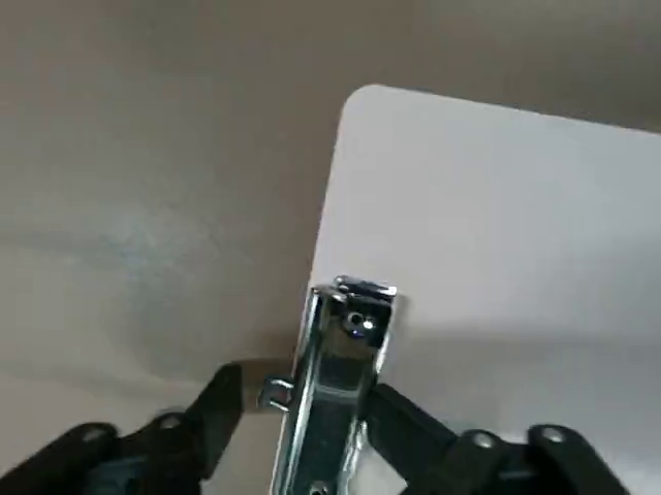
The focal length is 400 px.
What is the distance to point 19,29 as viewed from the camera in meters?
0.142

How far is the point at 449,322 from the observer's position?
0.130 meters

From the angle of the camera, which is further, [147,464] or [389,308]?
[389,308]

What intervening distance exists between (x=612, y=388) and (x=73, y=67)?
0.215m

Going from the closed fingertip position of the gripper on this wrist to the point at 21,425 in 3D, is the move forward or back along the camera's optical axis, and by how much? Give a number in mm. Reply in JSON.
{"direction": "forward", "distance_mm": 20}

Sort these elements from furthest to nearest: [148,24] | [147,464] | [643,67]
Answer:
[148,24], [643,67], [147,464]

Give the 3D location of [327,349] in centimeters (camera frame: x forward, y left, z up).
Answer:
(12.1, 0.1, -2.9)

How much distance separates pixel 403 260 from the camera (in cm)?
12.8

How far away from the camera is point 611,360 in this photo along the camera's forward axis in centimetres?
12.8

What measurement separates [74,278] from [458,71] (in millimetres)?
159

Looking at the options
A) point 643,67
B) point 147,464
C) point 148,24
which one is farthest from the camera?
point 148,24

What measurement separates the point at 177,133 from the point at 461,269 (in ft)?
0.350

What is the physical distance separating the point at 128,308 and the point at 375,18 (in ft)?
0.447

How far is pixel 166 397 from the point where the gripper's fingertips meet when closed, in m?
0.059

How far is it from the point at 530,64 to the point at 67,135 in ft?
0.524

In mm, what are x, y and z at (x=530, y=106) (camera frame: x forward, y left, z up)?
(120, -60, 44)

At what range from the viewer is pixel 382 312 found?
0.120 meters

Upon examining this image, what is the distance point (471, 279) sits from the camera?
12.6cm

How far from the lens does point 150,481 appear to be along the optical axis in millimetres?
76

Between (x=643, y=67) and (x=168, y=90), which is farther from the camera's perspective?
(x=168, y=90)

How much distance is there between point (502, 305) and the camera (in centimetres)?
12.6

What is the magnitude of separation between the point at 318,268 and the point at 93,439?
0.075 meters

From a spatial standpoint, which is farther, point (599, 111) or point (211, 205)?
point (211, 205)

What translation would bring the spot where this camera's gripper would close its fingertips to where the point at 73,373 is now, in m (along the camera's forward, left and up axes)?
(0.010, 0.100, 0.000)

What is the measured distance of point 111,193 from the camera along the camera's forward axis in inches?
5.83

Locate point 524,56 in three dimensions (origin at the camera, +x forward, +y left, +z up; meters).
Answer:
(0.117, -0.057, 0.058)

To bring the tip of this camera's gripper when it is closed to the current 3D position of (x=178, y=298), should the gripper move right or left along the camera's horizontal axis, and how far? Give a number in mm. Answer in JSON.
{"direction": "left", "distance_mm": 50}
